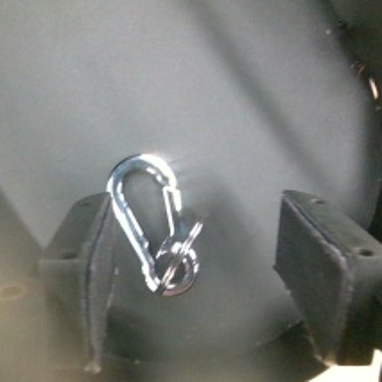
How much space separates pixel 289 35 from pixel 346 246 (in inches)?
3.71

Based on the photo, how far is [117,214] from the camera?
0.450ft

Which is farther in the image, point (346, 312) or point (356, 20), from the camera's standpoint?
point (356, 20)

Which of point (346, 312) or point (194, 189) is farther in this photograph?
point (194, 189)

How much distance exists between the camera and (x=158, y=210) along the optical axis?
0.14m

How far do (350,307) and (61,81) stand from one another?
0.11m

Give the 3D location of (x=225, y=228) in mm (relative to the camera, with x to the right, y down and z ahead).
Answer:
(12, 14, 142)

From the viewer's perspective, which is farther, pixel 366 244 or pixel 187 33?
pixel 187 33

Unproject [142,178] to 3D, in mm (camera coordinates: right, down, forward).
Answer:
(-17, -4, 138)

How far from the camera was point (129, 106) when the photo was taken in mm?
138

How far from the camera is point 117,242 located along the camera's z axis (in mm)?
137

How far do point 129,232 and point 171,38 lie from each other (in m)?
0.07

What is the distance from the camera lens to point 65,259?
6.9 cm

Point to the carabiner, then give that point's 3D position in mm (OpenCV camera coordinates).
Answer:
(153, 221), at (-14, 11, 139)

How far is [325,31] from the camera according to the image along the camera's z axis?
0.472ft

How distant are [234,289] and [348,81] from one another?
0.09 m

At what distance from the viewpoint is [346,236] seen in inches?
3.17

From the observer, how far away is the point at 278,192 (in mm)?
145
